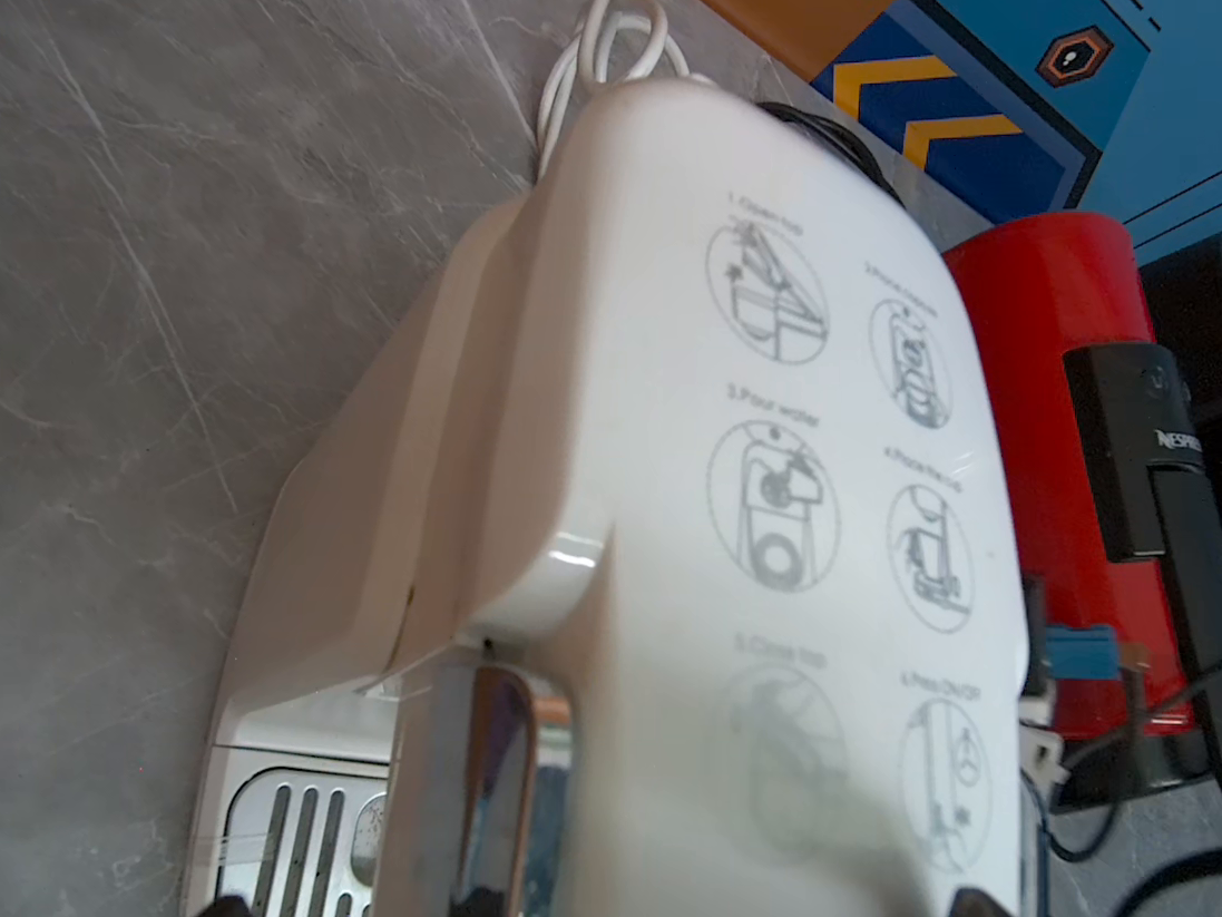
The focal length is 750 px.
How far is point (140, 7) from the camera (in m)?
0.314
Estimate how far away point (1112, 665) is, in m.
0.245
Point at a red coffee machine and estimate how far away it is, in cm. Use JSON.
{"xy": [1098, 444], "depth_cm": 26.2}
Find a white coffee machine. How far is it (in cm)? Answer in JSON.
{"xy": [608, 801], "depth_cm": 8.7}
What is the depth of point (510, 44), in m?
0.415
